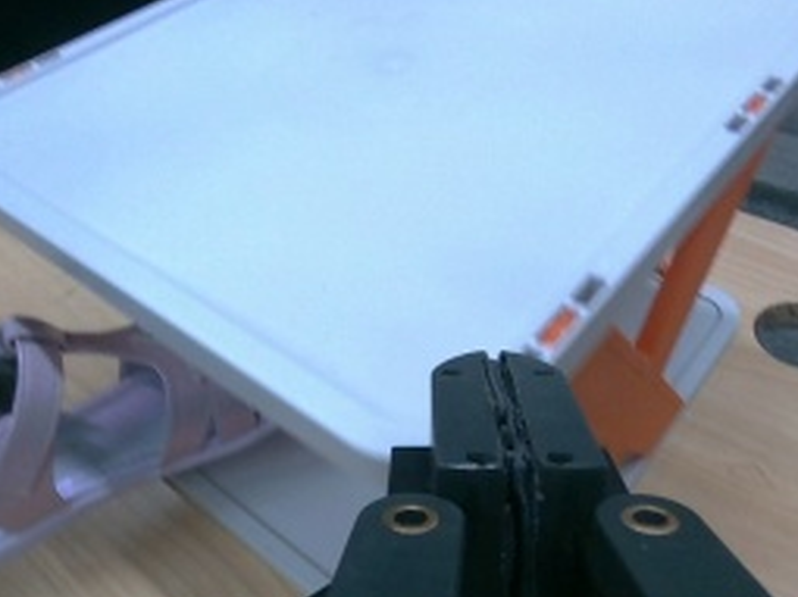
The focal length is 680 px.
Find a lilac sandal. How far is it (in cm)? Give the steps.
Position in the image: (61, 457)
Edges: (3, 327), (86, 505)
Span in the image = √((86 − 3)² + (505 − 327)²) = 196 px
Actual span ≈ 7.6 cm
Depth = focal length × actual span / span in the image = 680 × 7.6 / 196 = 26.4 cm
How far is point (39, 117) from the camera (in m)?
0.231
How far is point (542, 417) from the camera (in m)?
0.087
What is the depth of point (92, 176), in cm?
20.4
